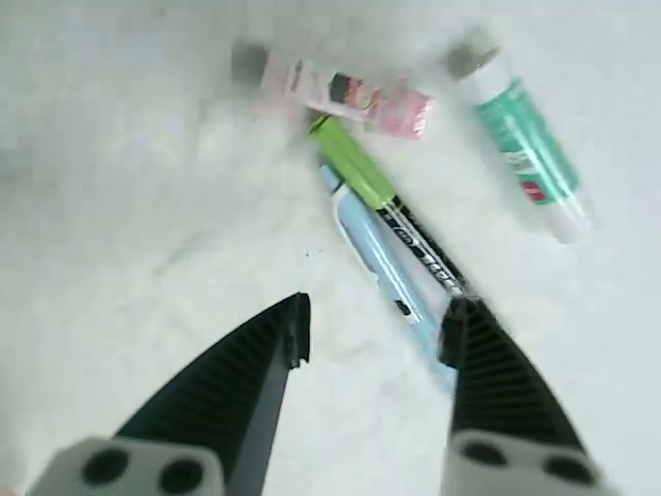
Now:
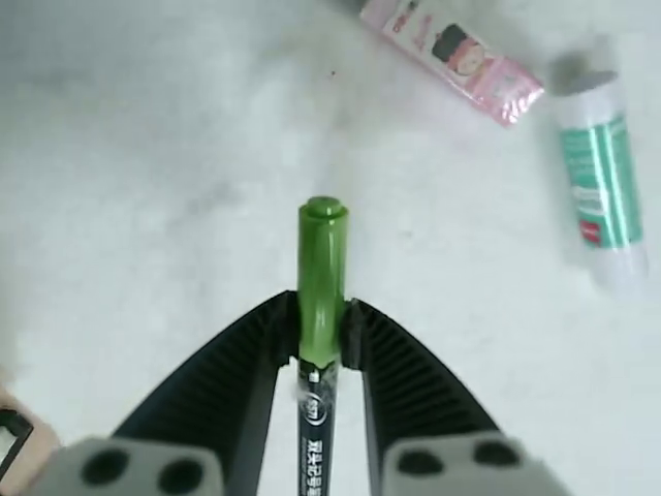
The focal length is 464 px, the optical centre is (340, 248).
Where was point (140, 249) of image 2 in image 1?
[126, 321]
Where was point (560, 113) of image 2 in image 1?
[468, 93]
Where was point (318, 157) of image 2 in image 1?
[267, 190]
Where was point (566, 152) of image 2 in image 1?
[487, 123]
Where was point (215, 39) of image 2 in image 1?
[146, 111]
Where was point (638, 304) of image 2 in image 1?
[602, 246]
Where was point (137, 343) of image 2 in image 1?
hidden
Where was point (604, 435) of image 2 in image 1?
[617, 382]
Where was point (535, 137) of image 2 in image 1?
[455, 121]
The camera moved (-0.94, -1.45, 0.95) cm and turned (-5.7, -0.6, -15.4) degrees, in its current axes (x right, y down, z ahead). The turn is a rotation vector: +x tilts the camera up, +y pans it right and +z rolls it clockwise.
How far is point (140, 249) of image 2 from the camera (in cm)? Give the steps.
Match in image 1: (126, 321)
Lens distortion: small
Without the rotation = (126, 321) rotated by (5.7, 0.6, 15.4) degrees = (127, 217)
Shift in y = 217 − 249 = -32 px
Pixels from centre = 217 − 248 = -31 px
Depth = (focal length × move down − pixels from centre × move ahead) / shift = (464 × (-1.45) − (-31) × 0.95) / (-32) = (-672.8 − (-29.45)) / (-32) = -643.35 / (-32) = 20.1 cm
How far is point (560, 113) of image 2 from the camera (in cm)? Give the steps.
Match in image 1: (468, 93)
Lens distortion: small
Without the rotation = (468, 93) rotated by (5.7, 0.6, 15.4) degrees = (522, 82)
Shift in x = 522 − 560 = -38 px
Pixels from centre = 522 − 340 = 182 px
Depth = (focal length × move right − pixels from centre × move ahead) / shift = (464 × (-0.94) − 182 × 0.95) / (-38) = (-436.16 − 172.9) / (-38) = -609.06 / (-38) = 16.0 cm
